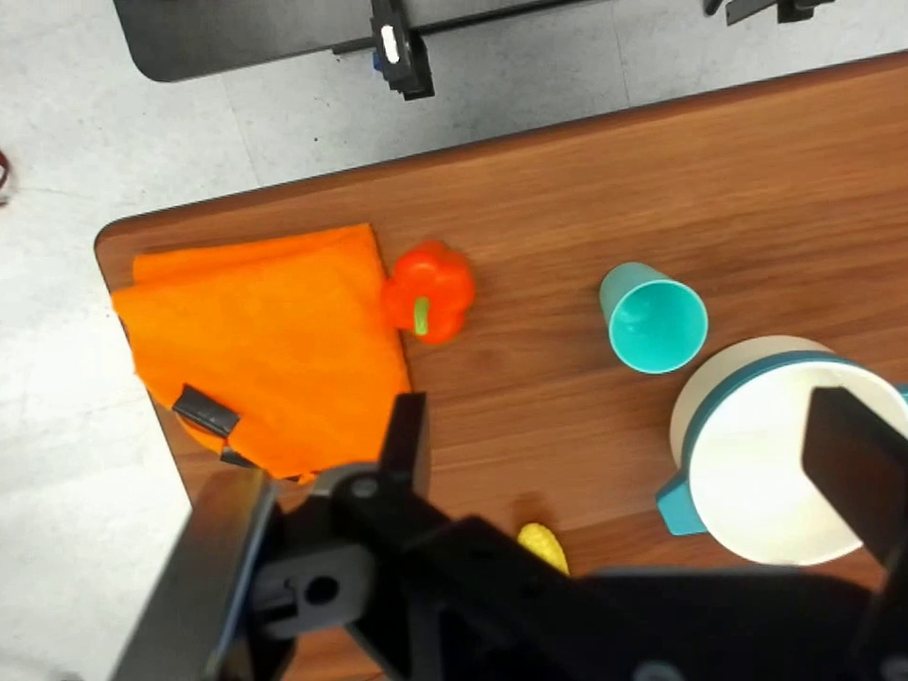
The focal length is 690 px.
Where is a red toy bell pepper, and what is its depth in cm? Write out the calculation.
Position in the image: (430, 285)
Endpoints: (393, 272), (466, 309)
Apparent span = √((466 − 393)² + (309 − 272)²) = 82 px
True span ≈ 4.3 cm
Depth = focal length × true span ÷ apparent span = 690 × 4.3 ÷ 82 = 36.2 cm
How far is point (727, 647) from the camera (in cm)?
8.2
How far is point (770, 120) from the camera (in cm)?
38.4
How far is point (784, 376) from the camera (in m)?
0.369
